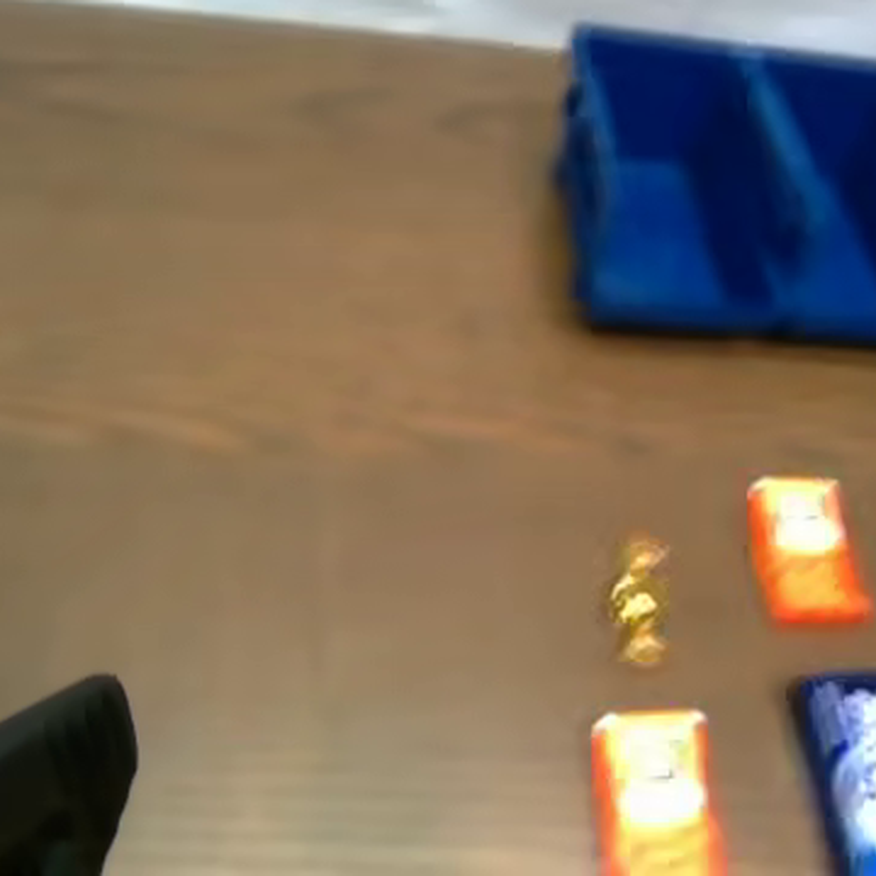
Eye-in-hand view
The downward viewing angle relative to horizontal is 54°.
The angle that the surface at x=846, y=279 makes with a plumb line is 87°.
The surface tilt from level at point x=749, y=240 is 84°.
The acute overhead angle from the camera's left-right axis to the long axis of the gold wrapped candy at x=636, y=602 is 79°.
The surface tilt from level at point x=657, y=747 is 2°.
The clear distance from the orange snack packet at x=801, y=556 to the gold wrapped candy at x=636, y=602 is 1.5 inches.
